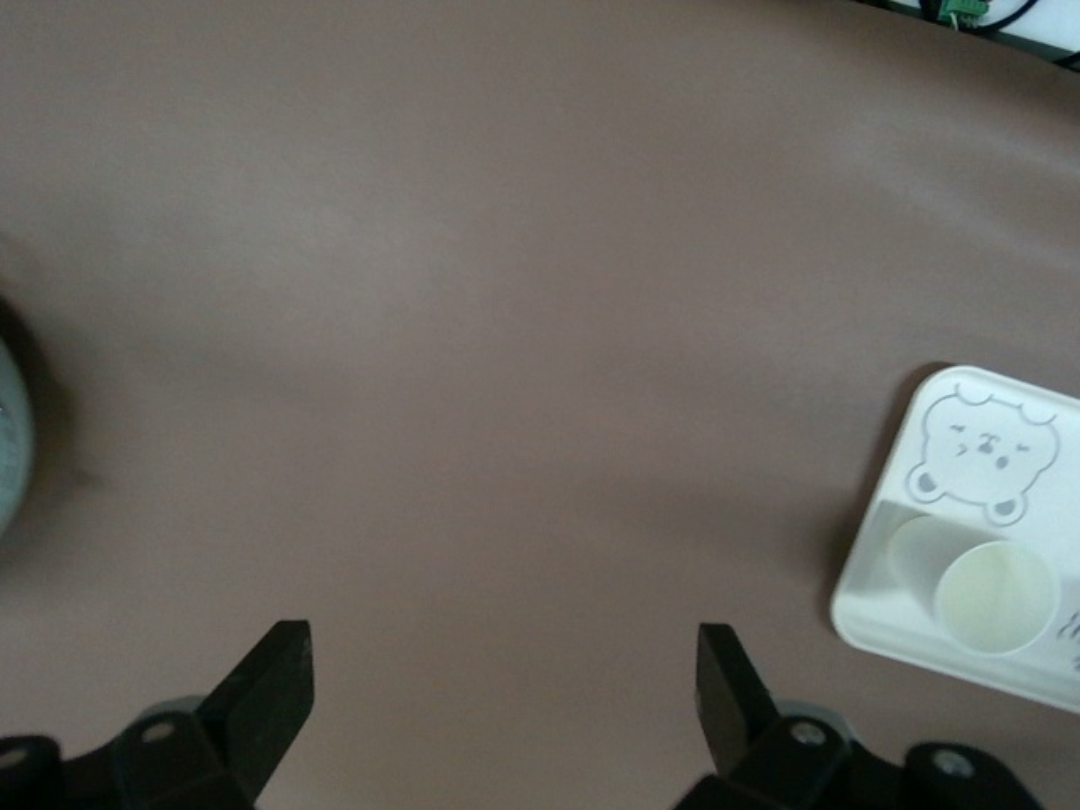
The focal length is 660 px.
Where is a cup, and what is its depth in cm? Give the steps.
Position in the image: (988, 589)
Opposite edges: (934, 617), (1010, 540)
Size in pixels = √((1010 - 934)² + (617 - 540)²) = 108 px
Actual size ≈ 6.7 cm
Depth = focal length · actual size / size in pixels = 660 · 6.7 / 108 = 40.9 cm
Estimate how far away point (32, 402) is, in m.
0.48
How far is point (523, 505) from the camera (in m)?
0.48
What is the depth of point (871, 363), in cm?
46.5
